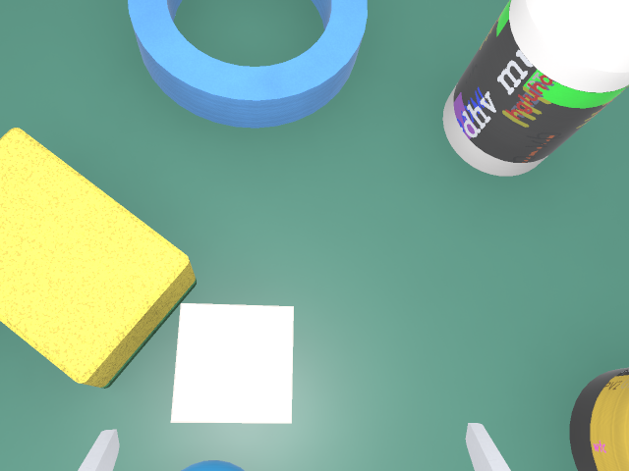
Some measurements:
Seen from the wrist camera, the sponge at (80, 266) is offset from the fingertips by 7.5 centimeters to the left.
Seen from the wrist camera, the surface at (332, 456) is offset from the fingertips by 1.5 centimeters to the right.
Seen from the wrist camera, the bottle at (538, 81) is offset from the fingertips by 9.1 centimeters to the right.
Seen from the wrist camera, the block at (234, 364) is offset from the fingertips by 2.0 centimeters to the left.
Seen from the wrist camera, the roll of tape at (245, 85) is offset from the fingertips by 2.0 centimeters to the left.
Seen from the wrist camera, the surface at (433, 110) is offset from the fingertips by 7.1 centimeters to the right.
